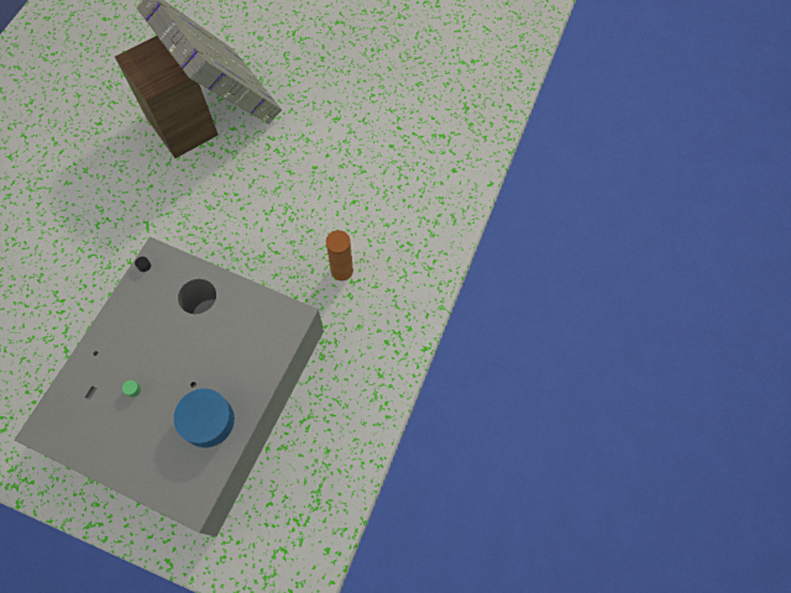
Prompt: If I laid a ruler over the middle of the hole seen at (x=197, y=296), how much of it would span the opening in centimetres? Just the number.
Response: 3.4

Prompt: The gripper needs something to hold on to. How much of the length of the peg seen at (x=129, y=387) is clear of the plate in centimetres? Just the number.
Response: 0.9

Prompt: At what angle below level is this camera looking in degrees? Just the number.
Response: 67

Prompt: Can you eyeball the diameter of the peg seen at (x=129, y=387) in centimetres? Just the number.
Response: 1.2

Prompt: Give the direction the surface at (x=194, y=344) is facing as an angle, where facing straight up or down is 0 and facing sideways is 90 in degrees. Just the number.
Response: 0

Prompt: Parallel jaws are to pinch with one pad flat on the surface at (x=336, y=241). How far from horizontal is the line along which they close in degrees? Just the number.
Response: 90

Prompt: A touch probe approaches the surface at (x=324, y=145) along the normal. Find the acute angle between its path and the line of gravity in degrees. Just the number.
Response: 0

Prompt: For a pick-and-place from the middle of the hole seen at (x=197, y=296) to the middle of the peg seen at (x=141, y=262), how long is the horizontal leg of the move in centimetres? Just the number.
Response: 5.8

